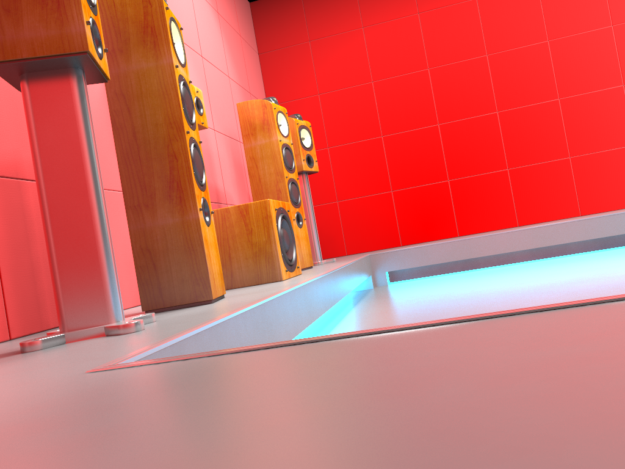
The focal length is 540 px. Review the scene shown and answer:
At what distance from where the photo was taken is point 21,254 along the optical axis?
1.71 metres

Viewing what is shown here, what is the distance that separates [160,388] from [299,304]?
1280mm

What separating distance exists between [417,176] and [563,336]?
440cm

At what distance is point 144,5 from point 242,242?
3.36 ft

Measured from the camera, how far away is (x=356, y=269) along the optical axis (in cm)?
330

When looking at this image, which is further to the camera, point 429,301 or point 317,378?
point 429,301

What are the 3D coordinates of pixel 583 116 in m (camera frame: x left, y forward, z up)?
(-2.26, 4.50, 0.98)

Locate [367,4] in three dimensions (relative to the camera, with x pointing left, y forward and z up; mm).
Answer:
(-491, 4866, 2066)

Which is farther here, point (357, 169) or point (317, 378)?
point (357, 169)

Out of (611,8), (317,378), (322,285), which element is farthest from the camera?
(611,8)

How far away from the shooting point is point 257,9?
16.7ft

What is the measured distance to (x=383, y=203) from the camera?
4853mm

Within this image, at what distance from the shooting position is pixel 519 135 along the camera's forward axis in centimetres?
461

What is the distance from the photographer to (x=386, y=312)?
8.56ft

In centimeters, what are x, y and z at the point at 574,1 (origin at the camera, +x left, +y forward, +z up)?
(-218, 450, 194)

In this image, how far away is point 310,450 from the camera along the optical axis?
31cm

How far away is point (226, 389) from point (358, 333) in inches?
8.5

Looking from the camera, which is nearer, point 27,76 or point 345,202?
point 27,76

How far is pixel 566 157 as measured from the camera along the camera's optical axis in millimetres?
4531

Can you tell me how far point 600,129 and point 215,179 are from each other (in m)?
3.21

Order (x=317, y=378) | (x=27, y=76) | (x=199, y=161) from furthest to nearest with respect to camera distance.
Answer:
(x=199, y=161), (x=27, y=76), (x=317, y=378)

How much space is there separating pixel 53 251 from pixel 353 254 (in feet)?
12.4

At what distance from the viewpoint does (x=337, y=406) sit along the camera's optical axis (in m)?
0.39
